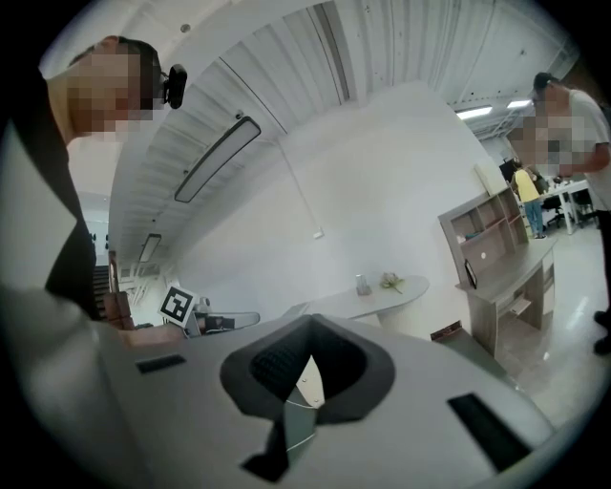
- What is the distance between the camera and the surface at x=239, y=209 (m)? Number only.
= 1.743
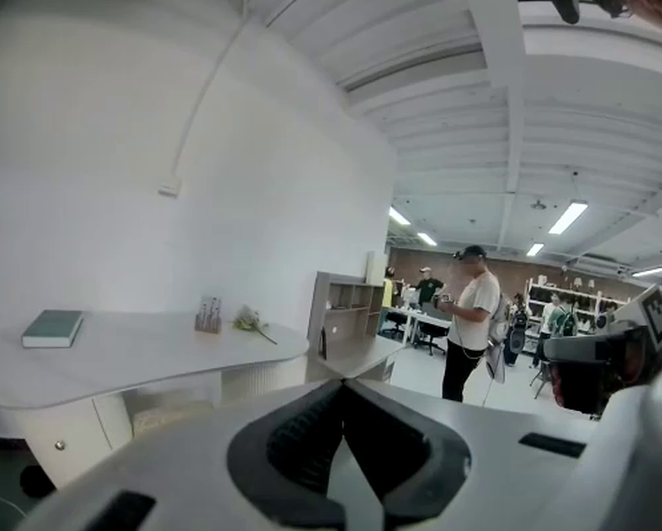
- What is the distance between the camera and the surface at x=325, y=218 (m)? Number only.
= 1.559
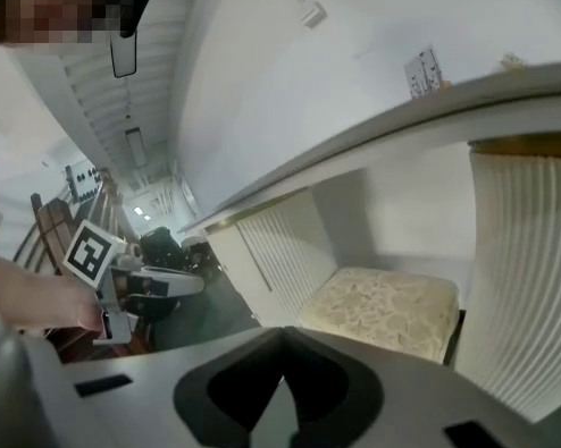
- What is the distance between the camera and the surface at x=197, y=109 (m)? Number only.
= 1.486
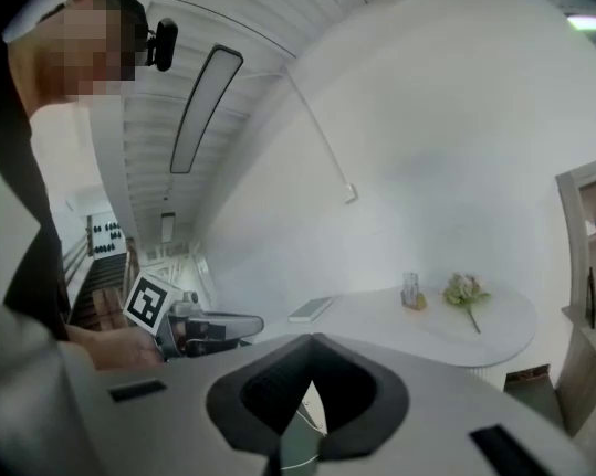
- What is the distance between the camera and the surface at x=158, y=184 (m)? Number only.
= 1.916
